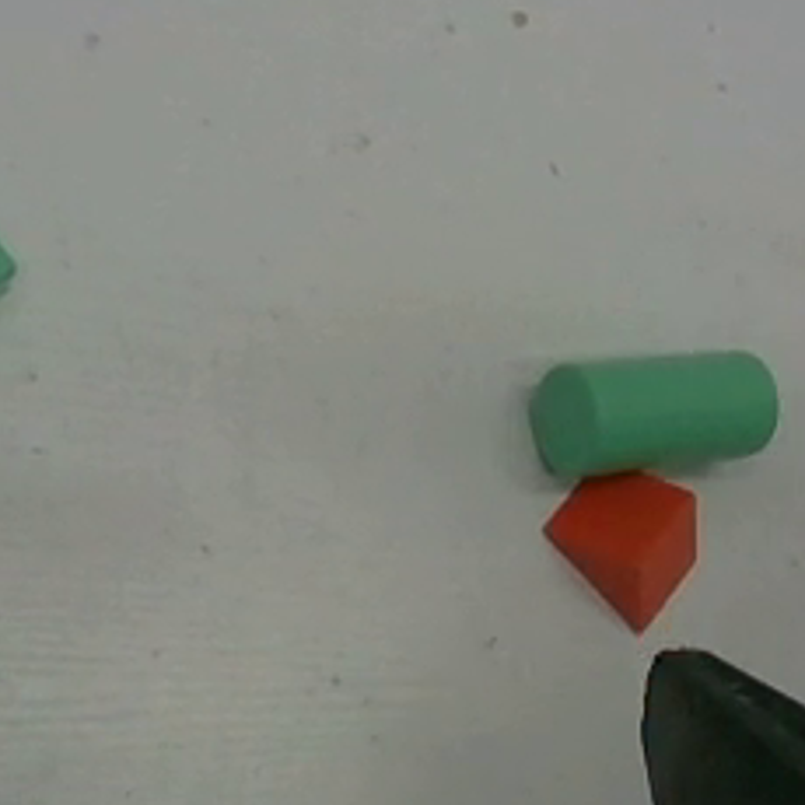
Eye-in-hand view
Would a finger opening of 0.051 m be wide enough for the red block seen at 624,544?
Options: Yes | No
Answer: Yes
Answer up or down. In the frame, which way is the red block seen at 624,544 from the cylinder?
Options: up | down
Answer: down
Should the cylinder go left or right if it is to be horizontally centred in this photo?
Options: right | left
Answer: left
